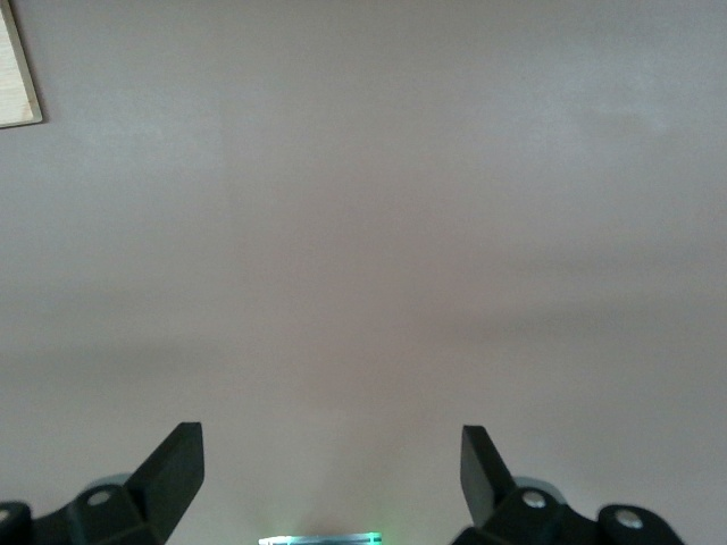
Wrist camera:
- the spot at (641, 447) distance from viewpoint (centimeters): 67.3
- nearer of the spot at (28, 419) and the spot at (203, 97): spot at (203, 97)
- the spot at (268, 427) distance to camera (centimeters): 65.3
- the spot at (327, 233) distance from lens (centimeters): 58.7
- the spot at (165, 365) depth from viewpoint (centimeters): 62.6
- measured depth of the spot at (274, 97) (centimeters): 54.5
